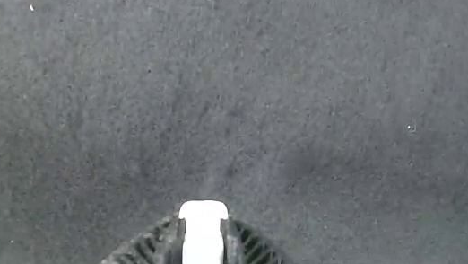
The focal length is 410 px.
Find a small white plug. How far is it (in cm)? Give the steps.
Position in the image: (204, 258)
Endpoints: (182, 255), (223, 255)
Apparent size = 223 - 182 = 41 px
Real size ~ 1.2 cm
Distance from the camera = focal length * real size / apparent size = 410 * 1.2 / 41 = 12.0 cm
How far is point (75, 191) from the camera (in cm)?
19.0
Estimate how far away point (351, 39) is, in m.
0.170
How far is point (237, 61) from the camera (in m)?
0.175
